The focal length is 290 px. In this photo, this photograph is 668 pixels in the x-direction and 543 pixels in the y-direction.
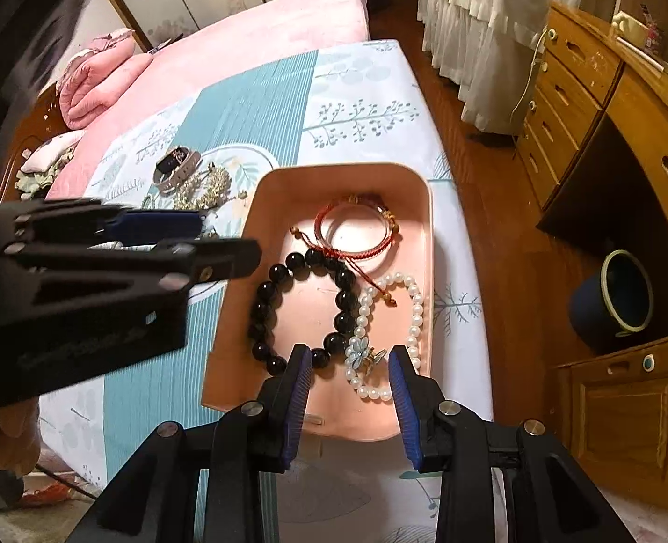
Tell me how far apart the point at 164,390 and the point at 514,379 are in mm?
858

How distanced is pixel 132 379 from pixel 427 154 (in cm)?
36.7

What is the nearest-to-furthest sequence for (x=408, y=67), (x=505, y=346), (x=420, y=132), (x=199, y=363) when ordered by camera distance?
(x=199, y=363) → (x=420, y=132) → (x=408, y=67) → (x=505, y=346)

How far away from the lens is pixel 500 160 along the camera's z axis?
0.983 metres

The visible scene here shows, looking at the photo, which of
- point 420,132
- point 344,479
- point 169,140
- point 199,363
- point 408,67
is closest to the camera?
point 344,479

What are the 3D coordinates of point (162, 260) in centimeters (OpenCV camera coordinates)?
(-5.0, -0.4, 7.3)

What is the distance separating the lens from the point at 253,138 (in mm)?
312

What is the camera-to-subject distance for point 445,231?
8.30 inches

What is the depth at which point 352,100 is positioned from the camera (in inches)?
11.83

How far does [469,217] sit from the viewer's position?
917mm

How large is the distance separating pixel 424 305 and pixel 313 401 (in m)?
0.100

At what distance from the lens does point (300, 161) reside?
274mm

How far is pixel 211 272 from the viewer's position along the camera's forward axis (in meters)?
0.102

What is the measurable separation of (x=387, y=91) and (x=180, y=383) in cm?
38.3

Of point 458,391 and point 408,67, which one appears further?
point 408,67

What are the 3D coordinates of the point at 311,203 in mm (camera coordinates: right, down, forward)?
(-19, -58, 240)

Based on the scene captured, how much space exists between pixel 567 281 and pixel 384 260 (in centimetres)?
93.1

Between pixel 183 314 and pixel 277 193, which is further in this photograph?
pixel 277 193

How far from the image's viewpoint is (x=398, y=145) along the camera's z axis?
0.256 m

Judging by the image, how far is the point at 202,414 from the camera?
0.197 m

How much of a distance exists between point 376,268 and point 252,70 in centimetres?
44.6

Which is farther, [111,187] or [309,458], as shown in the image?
[111,187]

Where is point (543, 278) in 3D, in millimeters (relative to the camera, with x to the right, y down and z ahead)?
(698, 16, 774)
